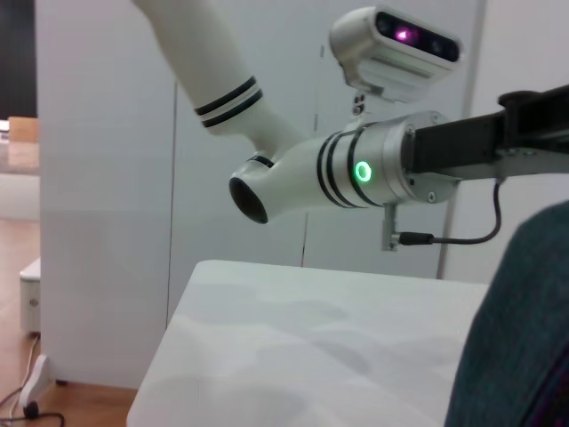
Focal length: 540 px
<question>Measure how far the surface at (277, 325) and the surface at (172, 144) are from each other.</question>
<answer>0.88 m.</answer>
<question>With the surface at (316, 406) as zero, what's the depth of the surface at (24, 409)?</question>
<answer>1.02 m.</answer>
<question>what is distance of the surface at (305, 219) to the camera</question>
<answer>1.33 m.</answer>
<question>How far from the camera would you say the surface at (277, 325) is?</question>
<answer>0.55 m.</answer>
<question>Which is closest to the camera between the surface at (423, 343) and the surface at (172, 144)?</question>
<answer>The surface at (423, 343).</answer>
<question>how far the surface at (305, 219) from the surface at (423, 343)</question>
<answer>0.79 m.</answer>
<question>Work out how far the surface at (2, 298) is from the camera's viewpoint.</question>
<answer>2.14 m.</answer>
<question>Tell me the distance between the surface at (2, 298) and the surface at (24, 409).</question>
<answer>0.85 m.</answer>
